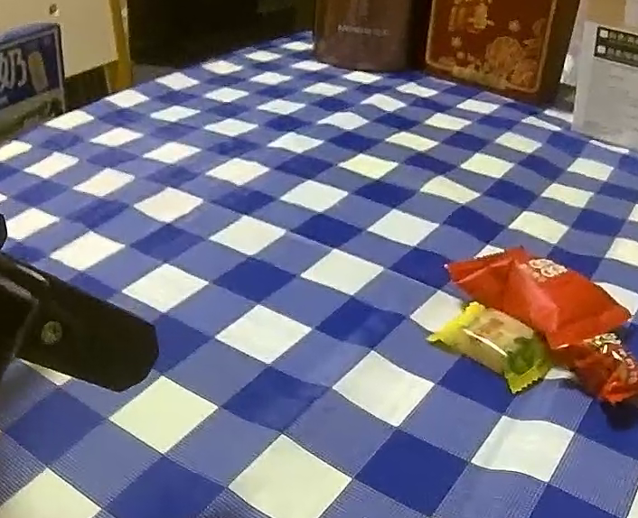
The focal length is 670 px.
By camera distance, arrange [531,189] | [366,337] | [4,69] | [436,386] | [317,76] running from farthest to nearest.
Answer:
1. [4,69]
2. [317,76]
3. [531,189]
4. [366,337]
5. [436,386]

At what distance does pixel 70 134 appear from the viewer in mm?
453

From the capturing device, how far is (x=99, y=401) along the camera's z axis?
0.227 meters

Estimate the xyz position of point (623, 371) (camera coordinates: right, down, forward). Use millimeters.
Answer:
(106, 36, 218)

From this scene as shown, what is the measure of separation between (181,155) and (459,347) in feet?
0.777

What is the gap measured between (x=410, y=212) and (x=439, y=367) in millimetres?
128

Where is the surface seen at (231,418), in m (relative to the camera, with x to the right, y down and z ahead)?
(-0.030, 0.053, 0.221)

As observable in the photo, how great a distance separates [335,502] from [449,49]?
47.0cm

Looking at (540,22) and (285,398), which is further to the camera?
(540,22)

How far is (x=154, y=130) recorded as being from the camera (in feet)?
1.504

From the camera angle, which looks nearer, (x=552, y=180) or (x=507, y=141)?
(x=552, y=180)

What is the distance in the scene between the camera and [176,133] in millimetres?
453

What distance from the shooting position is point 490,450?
208mm

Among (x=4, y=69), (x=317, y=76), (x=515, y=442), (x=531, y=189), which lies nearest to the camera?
(x=515, y=442)

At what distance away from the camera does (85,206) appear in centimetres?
35.9

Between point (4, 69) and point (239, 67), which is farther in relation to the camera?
point (4, 69)

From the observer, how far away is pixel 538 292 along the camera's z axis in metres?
0.256

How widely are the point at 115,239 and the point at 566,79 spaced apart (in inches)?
18.07

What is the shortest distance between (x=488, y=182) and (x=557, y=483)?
0.236m

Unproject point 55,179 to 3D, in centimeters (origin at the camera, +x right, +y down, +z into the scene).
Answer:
(-16.0, -5.5, 39.3)

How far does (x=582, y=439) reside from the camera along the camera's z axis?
0.210 m

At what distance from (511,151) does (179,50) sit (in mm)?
667

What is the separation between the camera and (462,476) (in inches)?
7.81
